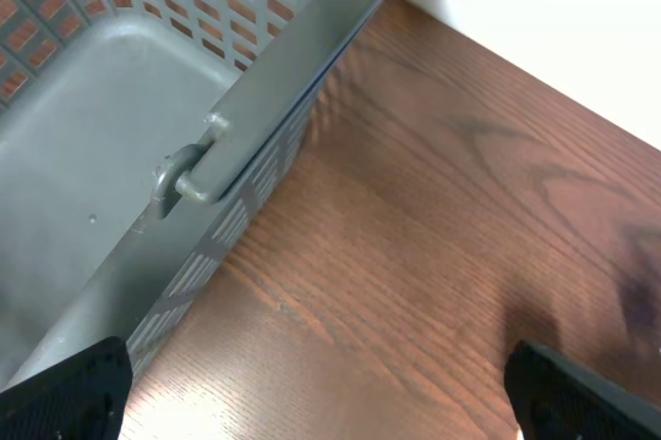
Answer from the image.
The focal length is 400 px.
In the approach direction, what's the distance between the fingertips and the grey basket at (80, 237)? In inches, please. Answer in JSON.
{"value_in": 9.6}
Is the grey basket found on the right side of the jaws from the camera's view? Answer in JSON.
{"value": false}
